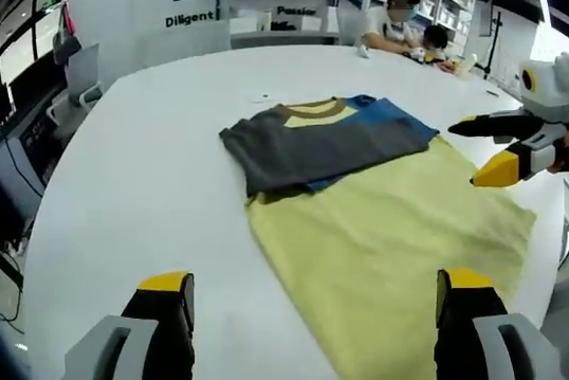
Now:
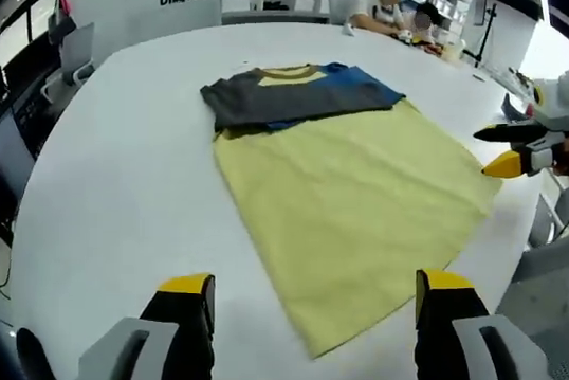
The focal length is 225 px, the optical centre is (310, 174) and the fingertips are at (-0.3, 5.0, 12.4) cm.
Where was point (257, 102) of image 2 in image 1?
[288, 151]
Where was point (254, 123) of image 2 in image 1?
[292, 184]
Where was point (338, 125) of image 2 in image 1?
[381, 176]
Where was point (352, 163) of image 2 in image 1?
[402, 222]
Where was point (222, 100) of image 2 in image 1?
[247, 147]
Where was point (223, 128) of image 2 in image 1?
[257, 192]
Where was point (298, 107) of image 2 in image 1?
[335, 156]
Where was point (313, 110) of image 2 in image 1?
[352, 160]
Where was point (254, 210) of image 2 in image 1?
[308, 299]
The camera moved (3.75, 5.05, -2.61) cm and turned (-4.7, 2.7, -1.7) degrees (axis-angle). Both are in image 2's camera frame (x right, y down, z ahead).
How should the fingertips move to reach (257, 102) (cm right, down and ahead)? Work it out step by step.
In image 1: (288, 151)
Lens distortion: too large to triangulate
Estimated depth ~ 30.7 cm
Right of the camera ~ -7.7 cm
Down from the camera ~ -10.5 cm
From the fingertips = (right, down, depth) - fingertips = (-7.7, -10.5, 30.7) - (-0.3, 5.0, 12.4) = (-7.4, -15.5, 18.3) cm
Would the fingertips close on that exact spot? no
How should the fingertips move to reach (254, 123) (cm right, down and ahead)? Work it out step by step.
In image 1: (292, 184)
Lens distortion: small
Corrected for the turn = (292, 184) rotated by (4.7, -2.7, 1.7) degrees = (281, 165)
Parallax in y = 165 - 123 = 42 px
Pixels from centre = 165 - 174 = -9 px
Depth = (focal length * move down - pixels from centre * move ahead) / parallax = (225 * 5.05 - (-9) * (-2.61)) / 42 = (1136.25 - 23.49) / 42 = 1112.76 / 42 = 26.5 cm
Right of the camera ~ -6.9 cm
Down from the camera ~ -6.3 cm
From the fingertips = (right, down, depth) - fingertips = (-6.9, -6.3, 26.5) - (-0.3, 5.0, 12.4) = (-6.6, -11.3, 14.1) cm
Would the fingertips close on that exact spot? no
